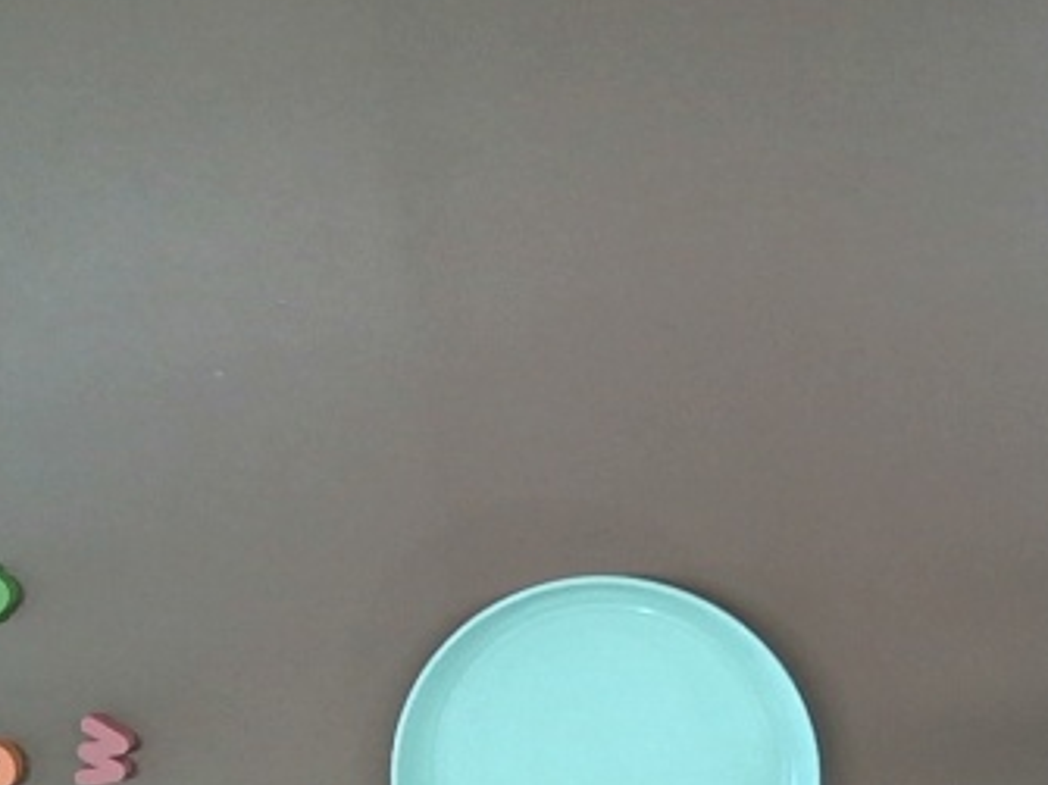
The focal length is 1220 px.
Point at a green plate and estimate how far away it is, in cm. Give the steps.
Pixel: (605, 780)
Endpoints: (392, 781), (821, 781)
Span in pixels = 821 - 392 = 429 px
Physical span ≈ 19.9 cm
Depth = focal length * physical span / span in pixels = 1220 * 19.9 / 429 = 56.6 cm
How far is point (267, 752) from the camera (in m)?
0.585
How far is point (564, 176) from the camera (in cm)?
53.6
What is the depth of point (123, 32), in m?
0.531
